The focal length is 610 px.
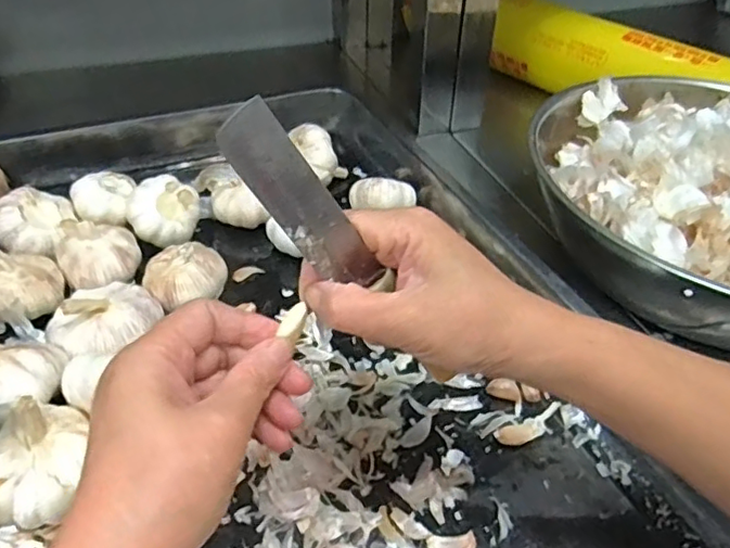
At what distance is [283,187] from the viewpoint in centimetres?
25.2

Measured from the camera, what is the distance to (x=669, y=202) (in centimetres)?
42.5

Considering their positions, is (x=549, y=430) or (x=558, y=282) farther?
(x=558, y=282)

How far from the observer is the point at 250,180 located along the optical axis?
0.24 meters

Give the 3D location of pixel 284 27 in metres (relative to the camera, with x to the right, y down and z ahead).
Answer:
(-0.161, -0.498, 1.229)

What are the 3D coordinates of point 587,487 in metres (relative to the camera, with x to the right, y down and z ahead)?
(0.130, 0.125, 0.359)

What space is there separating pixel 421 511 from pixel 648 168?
29.4cm

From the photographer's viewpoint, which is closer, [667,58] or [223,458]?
[223,458]

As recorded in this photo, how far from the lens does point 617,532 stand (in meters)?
0.34

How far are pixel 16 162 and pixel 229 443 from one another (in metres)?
0.43

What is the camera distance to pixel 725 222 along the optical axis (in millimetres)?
420

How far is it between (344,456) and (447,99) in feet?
1.42

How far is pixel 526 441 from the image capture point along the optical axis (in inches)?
14.89

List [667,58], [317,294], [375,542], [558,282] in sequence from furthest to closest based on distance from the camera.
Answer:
[667,58] > [558,282] > [375,542] > [317,294]

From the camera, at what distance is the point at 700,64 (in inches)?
24.75

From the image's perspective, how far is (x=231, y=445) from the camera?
9.13 inches

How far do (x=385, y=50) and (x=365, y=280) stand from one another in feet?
2.21

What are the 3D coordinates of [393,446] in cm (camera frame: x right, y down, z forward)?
(1.8, 10.4, 37.6)

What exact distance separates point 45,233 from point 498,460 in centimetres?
36.7

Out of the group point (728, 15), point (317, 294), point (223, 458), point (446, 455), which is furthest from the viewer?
point (728, 15)

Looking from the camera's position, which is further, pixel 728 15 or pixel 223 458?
pixel 728 15

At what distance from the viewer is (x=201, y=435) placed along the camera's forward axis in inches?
9.00

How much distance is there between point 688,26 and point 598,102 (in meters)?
0.71
